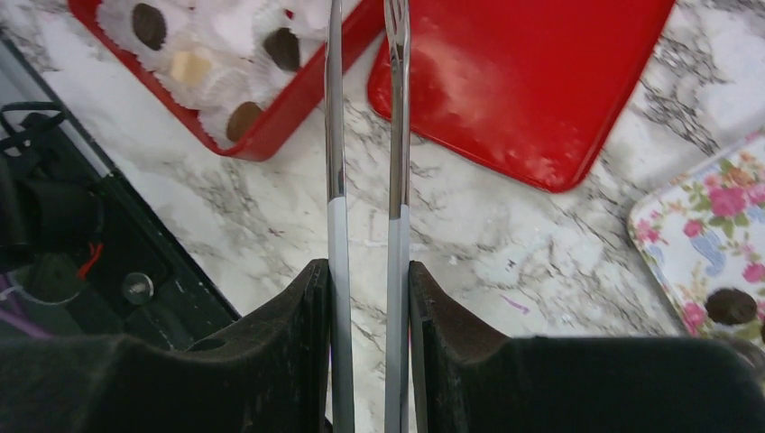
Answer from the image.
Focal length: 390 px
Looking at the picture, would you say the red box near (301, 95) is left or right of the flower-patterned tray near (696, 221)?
left

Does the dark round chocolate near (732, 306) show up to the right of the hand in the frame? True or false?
True.

